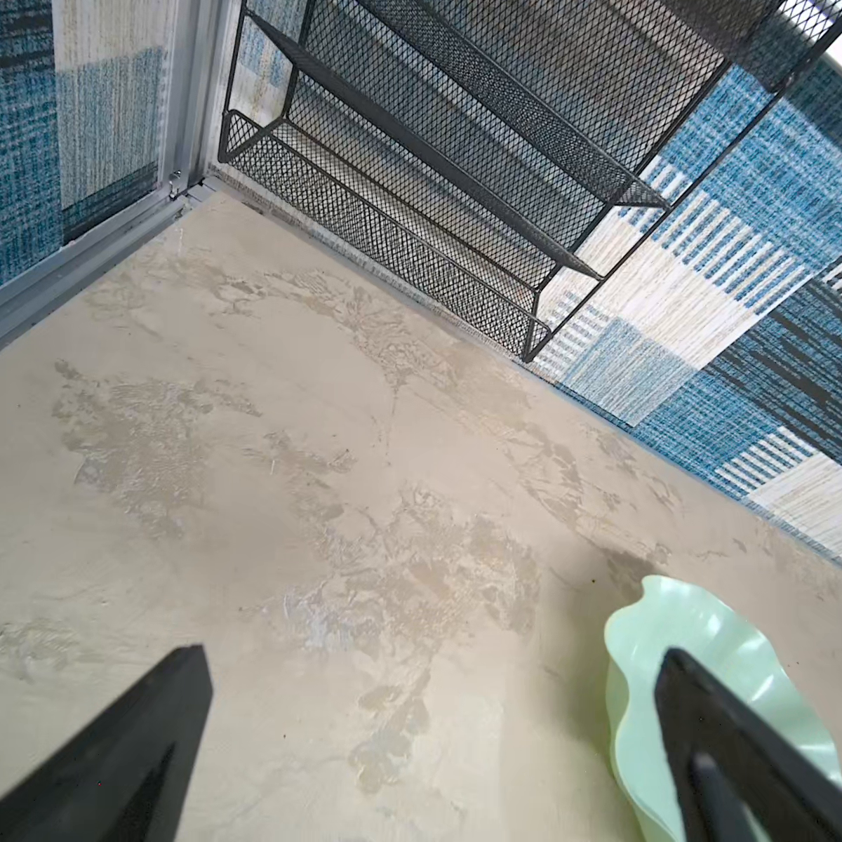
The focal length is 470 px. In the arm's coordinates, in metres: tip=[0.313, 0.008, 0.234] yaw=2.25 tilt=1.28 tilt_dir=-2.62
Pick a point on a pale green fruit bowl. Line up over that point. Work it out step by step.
Pale green fruit bowl: pixel (730, 633)
Spot straight below the gripper: (219, 814)
Offset right in the picture ≈ 0.381 m
Offset up in the picture ≈ 0.123 m
Picture right, in the arm's axes = (cos(yaw), sin(yaw)) = (cos(2.25), sin(2.25)) = (-0.628, 0.778)
Picture up, in the arm's axes = (-sin(yaw), cos(yaw)) = (-0.778, -0.628)
Move = offset right * picture right + offset up * picture up = 0.381 * (-0.628, 0.778) + 0.123 * (-0.778, -0.628) = (-0.335, 0.219) m
Target = tip + move = (0.313, 0.008) + (-0.335, 0.219) = (-0.022, 0.227) m
Distance to move = sqrt((-0.335)^2 + 0.219^2) = 0.400 m
Lined up already (within 0.02 m)? 0.400 >= 0.02, so no
